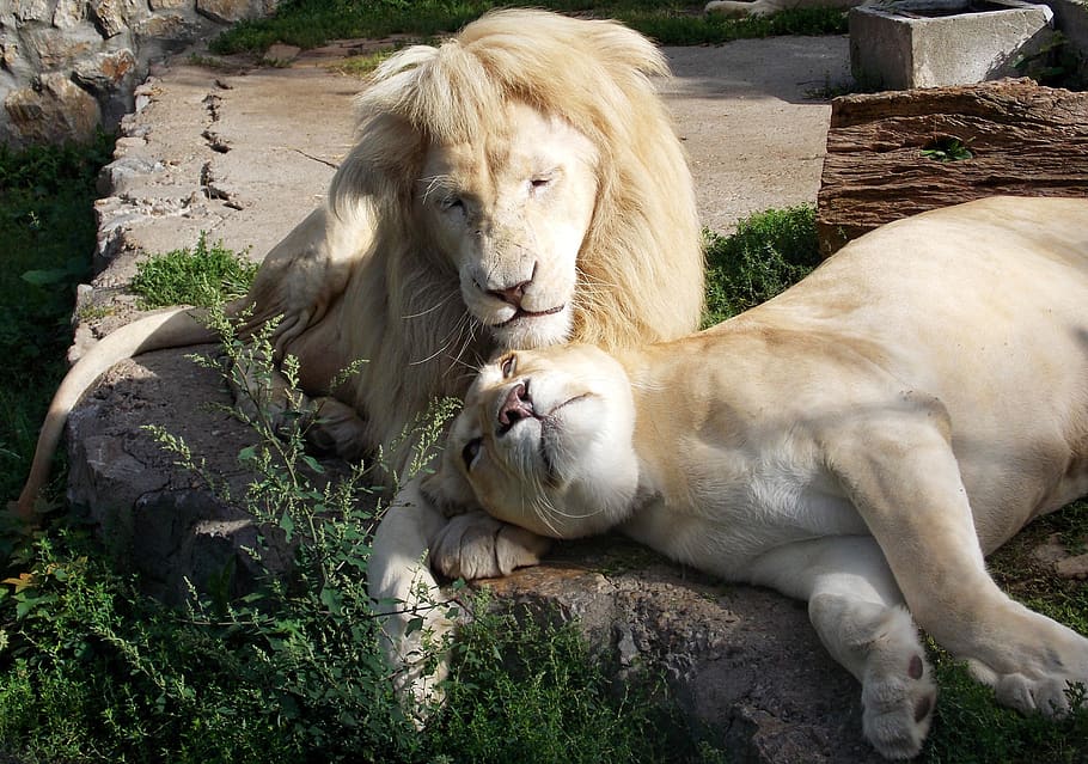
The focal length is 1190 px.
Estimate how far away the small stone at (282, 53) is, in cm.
1222.7
